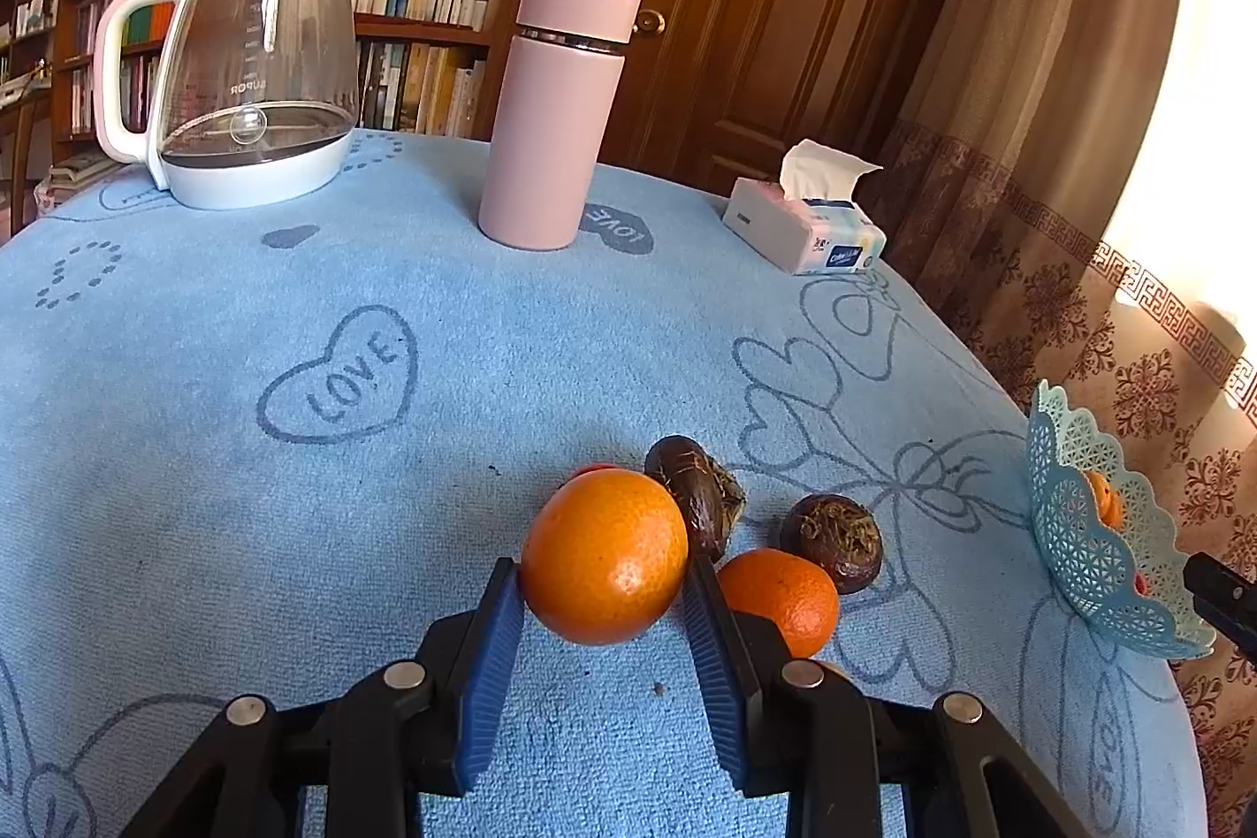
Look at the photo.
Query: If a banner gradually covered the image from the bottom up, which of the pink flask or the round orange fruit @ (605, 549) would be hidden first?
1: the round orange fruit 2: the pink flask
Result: 1
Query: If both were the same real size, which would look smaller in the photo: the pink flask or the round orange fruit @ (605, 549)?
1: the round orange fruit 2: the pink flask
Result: 2
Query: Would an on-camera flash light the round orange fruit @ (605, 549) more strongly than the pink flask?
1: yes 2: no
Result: 1
